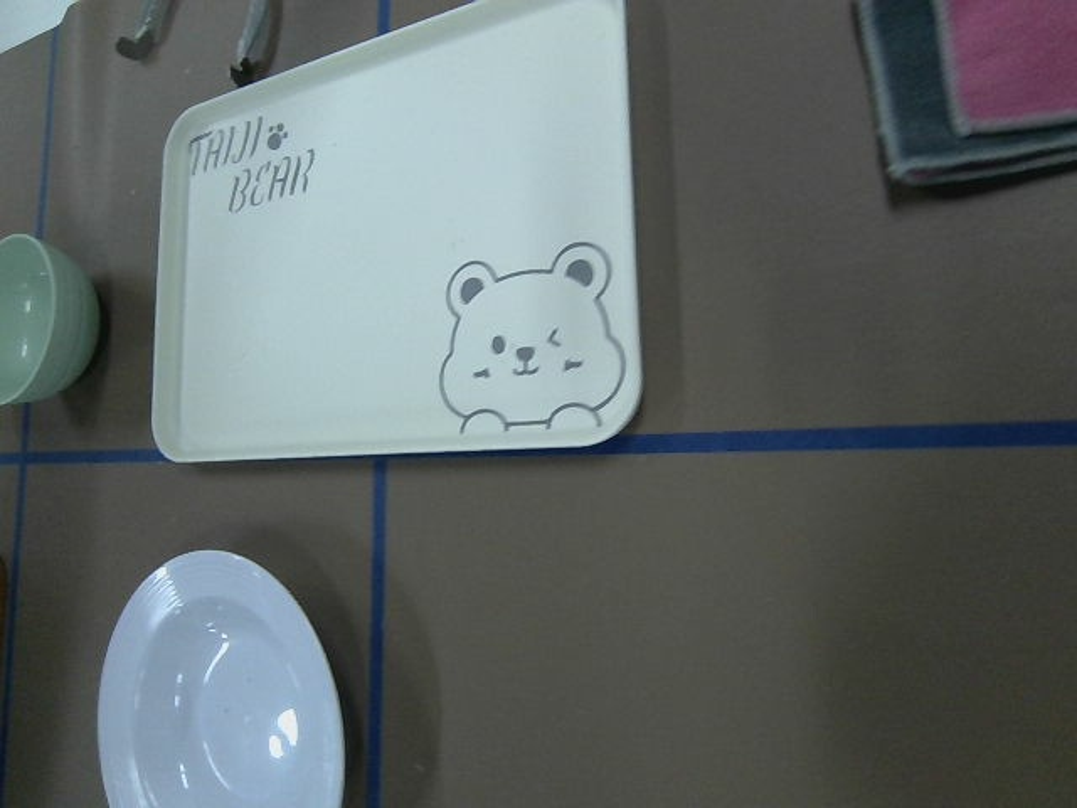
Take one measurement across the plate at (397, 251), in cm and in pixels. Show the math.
Real size: about 26.7 cm
Edge pixels: (383, 38), (399, 451)
Size in pixels = sqrt((399 - 383)^2 + (451 - 38)^2) = 413 px
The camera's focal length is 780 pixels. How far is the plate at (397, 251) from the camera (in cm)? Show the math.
Distance from the camera = focal length * real size / size in pixels = 780 * 26.7 / 413 = 50.4 cm
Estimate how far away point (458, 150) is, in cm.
46.4
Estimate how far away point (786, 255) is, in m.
0.36
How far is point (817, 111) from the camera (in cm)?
36.3
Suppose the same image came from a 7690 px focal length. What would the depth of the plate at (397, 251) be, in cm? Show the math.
Distance from the camera = focal length * real size / size in pixels = 7690 * 26.7 / 413 = 497.2 cm
